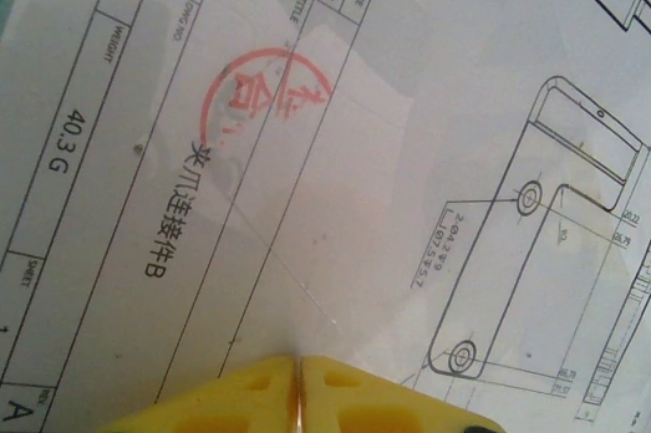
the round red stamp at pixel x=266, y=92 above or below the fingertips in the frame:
above
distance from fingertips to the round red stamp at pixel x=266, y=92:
5.4 cm
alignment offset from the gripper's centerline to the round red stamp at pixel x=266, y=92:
left by 0.5 cm and up by 5.4 cm
